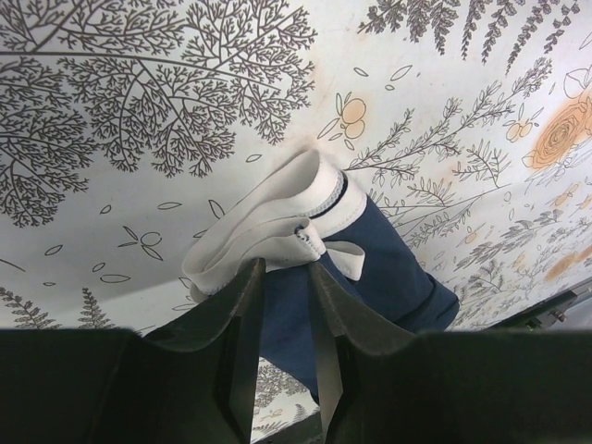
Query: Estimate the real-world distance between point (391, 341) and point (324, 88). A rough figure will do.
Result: They're about 0.09 meters apart.
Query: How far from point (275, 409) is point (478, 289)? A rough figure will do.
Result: Best guess: 0.19 meters.
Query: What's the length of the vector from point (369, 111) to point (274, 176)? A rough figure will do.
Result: About 0.04 meters.
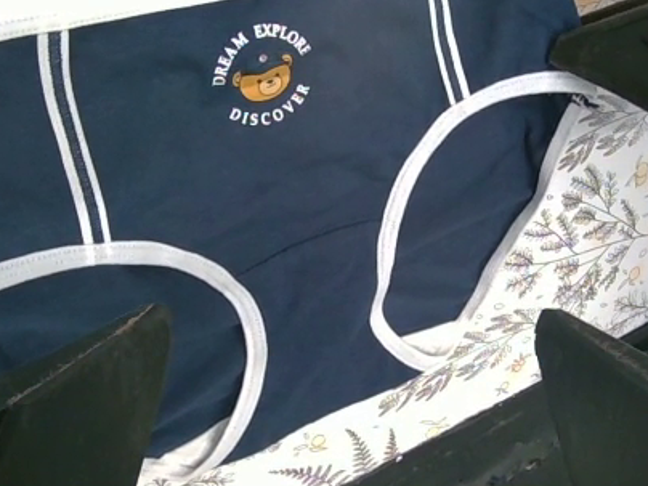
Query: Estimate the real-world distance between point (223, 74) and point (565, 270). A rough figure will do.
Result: They're about 0.23 meters apart.
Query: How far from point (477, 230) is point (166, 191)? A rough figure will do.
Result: Best guess: 0.15 meters.
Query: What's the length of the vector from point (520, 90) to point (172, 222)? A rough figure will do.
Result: About 0.16 meters.
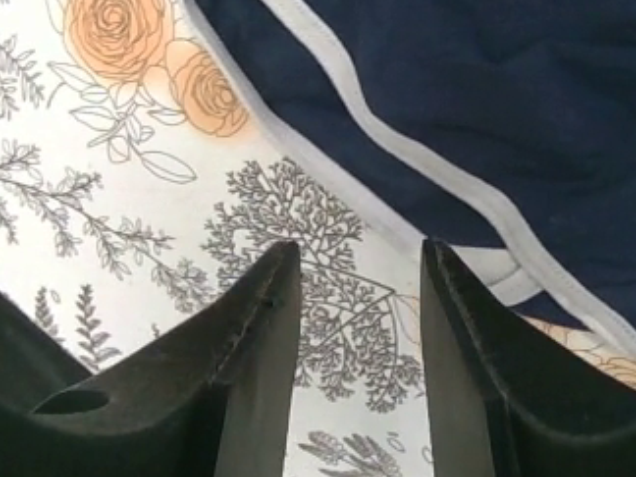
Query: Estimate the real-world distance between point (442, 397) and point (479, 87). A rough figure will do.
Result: They're about 0.10 meters apart.
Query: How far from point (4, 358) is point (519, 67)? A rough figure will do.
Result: Best guess: 0.22 meters.
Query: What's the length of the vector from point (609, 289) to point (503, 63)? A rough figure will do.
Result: About 0.06 meters.
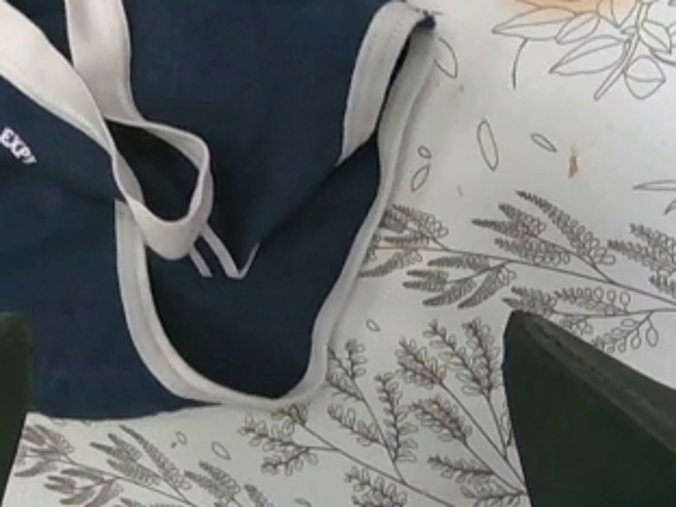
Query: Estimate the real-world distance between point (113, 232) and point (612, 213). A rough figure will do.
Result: They're about 0.13 meters apart.
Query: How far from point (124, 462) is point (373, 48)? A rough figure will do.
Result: Best guess: 0.15 meters.
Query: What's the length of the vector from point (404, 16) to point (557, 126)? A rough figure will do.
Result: About 0.05 meters.
